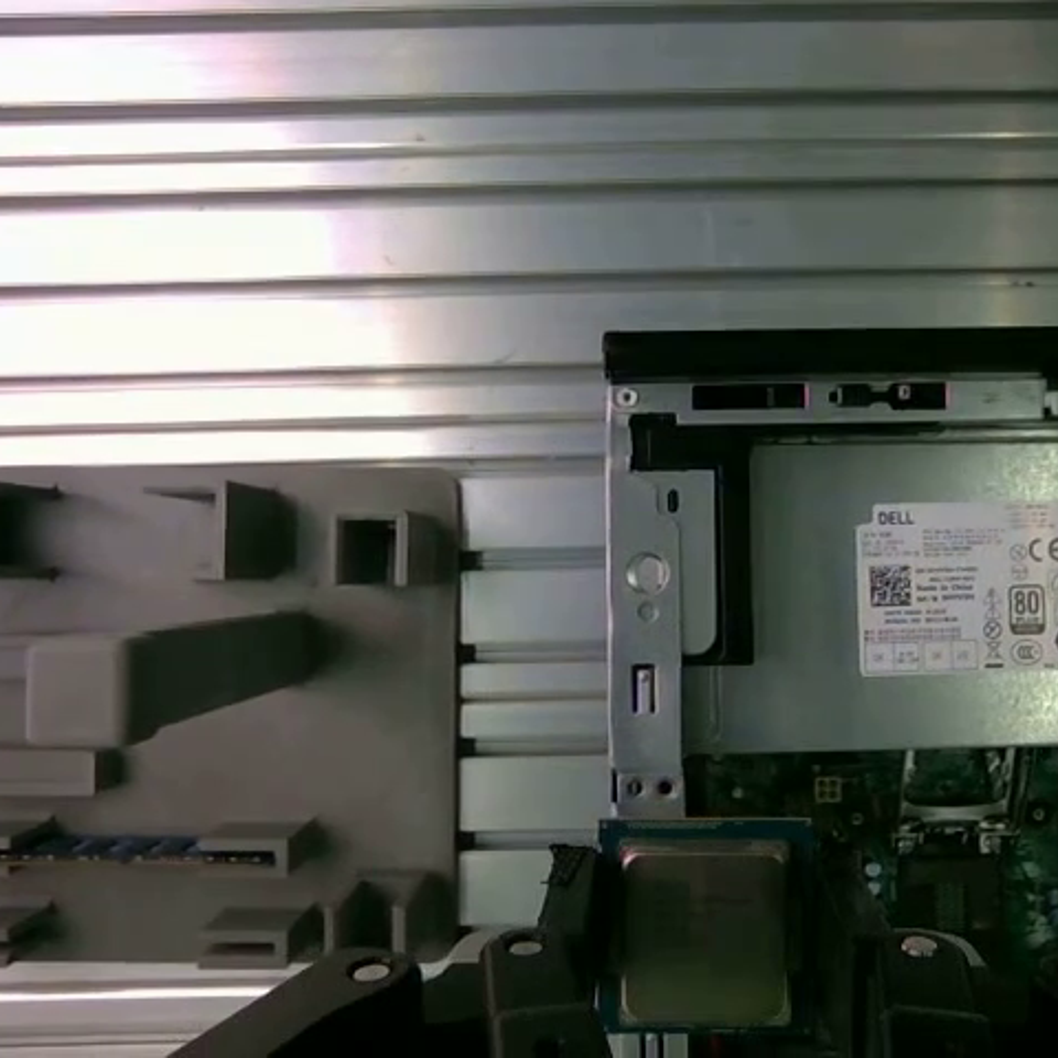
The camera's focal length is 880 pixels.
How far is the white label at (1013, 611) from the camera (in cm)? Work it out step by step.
Physical span ≈ 4.2 cm
Opposite edges: (1010, 502), (1015, 670)
Span in pixels = √((1015 - 1010)² + (670 - 502)²) = 168 px
Distance = focal length · physical span / span in pixels = 880 · 4.2 / 168 = 22.0 cm
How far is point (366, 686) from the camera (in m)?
0.37
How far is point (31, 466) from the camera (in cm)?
37.6
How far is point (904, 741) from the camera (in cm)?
21.6
